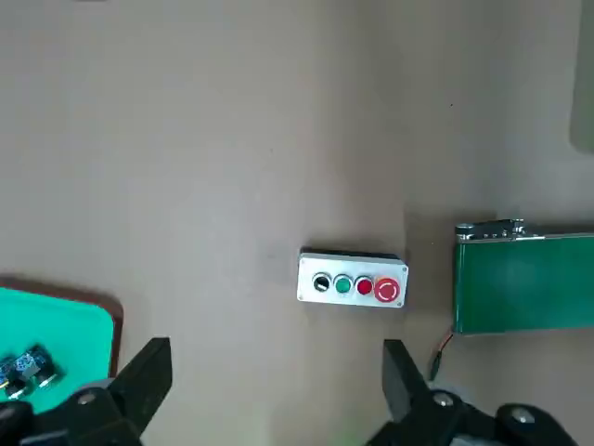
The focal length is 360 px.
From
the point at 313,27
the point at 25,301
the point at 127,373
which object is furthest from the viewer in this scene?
the point at 25,301

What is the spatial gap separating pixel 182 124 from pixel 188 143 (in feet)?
0.106

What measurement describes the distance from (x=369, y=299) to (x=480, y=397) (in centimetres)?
33.5

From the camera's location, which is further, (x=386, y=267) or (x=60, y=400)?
(x=60, y=400)

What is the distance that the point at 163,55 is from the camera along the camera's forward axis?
564 millimetres

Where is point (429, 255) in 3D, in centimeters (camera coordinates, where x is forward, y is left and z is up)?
(62.6, -22.7, -4.7)

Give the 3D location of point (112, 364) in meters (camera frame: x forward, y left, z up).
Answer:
(0.648, 0.337, -0.248)

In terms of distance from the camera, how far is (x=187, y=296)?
635mm

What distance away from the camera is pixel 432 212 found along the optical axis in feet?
2.010

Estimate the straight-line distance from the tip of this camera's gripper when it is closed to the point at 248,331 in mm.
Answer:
516

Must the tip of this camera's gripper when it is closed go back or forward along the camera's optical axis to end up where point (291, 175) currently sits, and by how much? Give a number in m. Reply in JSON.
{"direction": "forward", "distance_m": 0.443}

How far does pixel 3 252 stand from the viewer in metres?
0.617

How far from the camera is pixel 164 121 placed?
22.91 inches

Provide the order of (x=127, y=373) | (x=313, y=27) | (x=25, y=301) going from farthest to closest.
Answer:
1. (x=25, y=301)
2. (x=313, y=27)
3. (x=127, y=373)

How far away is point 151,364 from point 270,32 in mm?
562

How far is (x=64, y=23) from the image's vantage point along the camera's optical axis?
1.820 ft

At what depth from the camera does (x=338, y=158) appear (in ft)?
1.953

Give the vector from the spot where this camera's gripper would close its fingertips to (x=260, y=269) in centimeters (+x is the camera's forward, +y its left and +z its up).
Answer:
(47.1, 5.8, -2.2)

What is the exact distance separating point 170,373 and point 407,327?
577 millimetres

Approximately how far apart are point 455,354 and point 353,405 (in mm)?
212

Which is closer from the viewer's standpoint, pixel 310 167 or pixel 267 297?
pixel 310 167

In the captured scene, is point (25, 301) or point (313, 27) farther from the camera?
point (25, 301)

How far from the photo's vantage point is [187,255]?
62.2cm

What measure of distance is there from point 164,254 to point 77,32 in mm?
373

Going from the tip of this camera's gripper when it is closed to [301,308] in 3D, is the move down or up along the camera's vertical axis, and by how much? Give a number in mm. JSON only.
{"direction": "down", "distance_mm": 91}

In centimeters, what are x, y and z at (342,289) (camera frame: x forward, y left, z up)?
(55.3, -6.7, -9.4)

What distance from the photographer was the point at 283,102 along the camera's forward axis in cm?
57.9
